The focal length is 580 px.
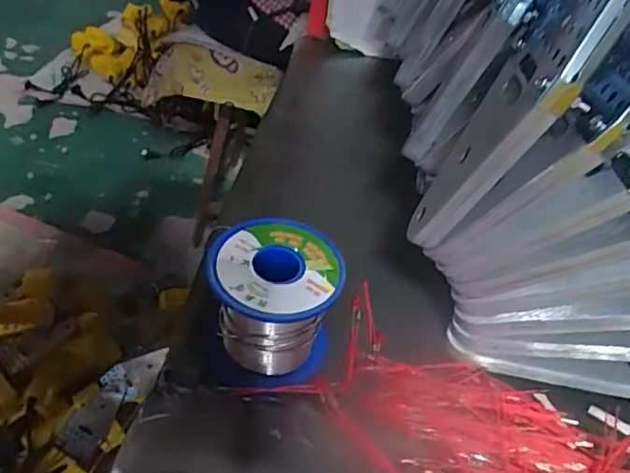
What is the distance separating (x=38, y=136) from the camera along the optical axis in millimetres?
1793

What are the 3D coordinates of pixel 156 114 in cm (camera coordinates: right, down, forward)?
(-55.2, -42.5, 201.0)

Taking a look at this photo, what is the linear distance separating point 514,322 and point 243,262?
0.468ft

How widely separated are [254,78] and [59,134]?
39.29 inches

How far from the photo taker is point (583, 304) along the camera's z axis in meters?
0.28

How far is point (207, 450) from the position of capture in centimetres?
27.0

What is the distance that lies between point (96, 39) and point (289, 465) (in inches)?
90.91

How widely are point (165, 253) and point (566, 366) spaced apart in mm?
1309

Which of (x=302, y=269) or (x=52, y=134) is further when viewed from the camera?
(x=52, y=134)

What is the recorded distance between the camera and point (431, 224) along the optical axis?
27.3cm

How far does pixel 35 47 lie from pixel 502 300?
7.808 ft

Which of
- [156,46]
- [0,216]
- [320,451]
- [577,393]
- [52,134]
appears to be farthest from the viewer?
[156,46]

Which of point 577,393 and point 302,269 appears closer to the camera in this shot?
point 302,269

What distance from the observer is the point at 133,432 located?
0.27 m

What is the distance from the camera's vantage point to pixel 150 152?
5.920 ft

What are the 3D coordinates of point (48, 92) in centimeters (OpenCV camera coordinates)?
(-92.2, -49.9, 199.2)

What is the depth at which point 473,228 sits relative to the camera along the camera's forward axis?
0.26 meters

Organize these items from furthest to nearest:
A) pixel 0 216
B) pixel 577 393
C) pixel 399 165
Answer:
pixel 0 216
pixel 399 165
pixel 577 393

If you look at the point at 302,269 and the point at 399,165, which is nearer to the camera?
the point at 302,269

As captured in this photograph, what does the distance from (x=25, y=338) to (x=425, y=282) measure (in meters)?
0.85

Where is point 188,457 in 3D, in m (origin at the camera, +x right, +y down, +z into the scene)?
(-0.058, 0.102, 0.266)

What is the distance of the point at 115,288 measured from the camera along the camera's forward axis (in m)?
1.32

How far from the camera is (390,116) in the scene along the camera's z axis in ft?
1.62
